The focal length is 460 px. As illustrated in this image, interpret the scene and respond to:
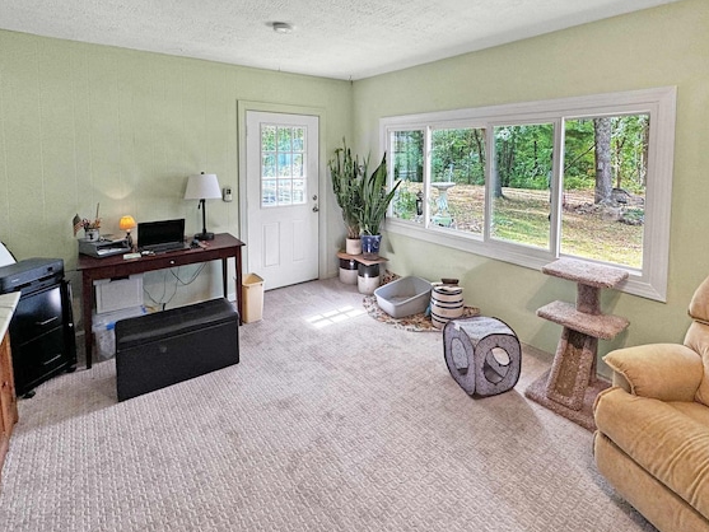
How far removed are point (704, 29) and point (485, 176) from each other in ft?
5.81

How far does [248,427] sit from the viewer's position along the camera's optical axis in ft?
8.63

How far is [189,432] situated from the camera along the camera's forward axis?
2.58 m

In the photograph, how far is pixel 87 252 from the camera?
11.7ft

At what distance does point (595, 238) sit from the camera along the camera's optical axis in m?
3.22

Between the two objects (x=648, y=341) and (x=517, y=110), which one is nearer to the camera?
(x=648, y=341)

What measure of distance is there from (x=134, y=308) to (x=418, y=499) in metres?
2.81

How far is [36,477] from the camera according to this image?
2.21 m

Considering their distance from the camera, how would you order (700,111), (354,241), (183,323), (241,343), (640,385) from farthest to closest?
(354,241) > (241,343) > (183,323) > (700,111) > (640,385)

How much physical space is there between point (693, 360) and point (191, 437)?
2559mm

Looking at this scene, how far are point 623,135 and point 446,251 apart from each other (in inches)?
73.2

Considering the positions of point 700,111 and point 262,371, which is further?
point 262,371

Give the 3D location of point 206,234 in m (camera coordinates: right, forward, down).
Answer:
(-1.35, 4.24, -0.29)

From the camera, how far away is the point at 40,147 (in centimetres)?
357

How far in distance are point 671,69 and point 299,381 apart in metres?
3.00

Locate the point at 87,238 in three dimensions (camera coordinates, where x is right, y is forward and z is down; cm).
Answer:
(-210, 366, -22)

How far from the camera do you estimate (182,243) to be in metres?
3.90

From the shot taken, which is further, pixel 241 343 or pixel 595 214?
pixel 241 343

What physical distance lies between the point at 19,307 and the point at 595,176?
3796 millimetres

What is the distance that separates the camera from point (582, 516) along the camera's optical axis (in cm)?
194

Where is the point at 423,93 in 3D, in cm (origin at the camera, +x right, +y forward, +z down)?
(67, 445, -168)

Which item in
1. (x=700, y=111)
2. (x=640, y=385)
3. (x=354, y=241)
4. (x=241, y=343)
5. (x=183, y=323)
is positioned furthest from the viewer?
(x=354, y=241)

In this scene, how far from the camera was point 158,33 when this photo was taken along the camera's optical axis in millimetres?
3403
